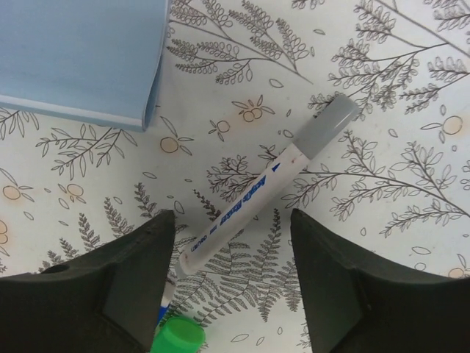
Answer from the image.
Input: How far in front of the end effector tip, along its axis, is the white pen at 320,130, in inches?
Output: Roughly 0.9 in
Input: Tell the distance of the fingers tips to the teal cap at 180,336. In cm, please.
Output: Roughly 7.8 cm
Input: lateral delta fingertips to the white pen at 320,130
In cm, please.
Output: Right 4.1 cm
